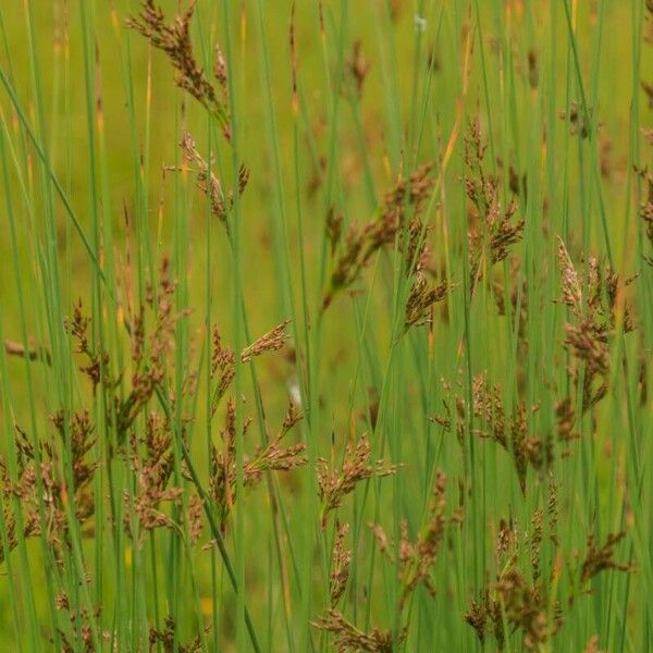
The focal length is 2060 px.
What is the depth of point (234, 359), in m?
0.86
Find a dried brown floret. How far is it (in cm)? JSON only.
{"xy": [487, 211], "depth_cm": 90.3}
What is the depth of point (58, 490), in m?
0.85
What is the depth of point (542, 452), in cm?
75.7
